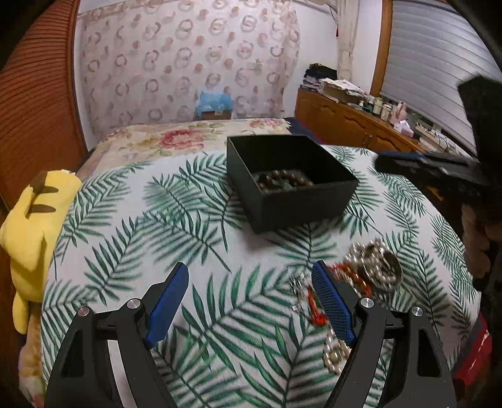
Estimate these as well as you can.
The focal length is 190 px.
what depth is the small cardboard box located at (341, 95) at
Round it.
~54 inches.
